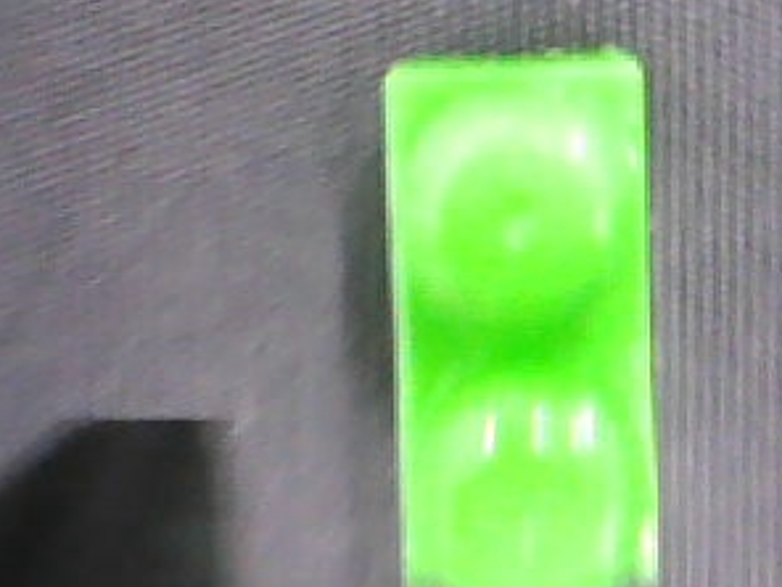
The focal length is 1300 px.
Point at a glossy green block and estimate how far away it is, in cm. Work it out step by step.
Position in the image: (519, 167)
Edge pixels: (397, 350), (648, 342)
Span in pixels = √((648 - 397)² + (350 - 342)²) = 251 px
Physical span ≈ 2.9 cm
Distance = focal length · physical span / span in pixels = 1300 · 2.9 / 251 = 15.0 cm
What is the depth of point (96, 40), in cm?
17.9
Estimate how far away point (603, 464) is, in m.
0.142
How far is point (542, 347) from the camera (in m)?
0.145
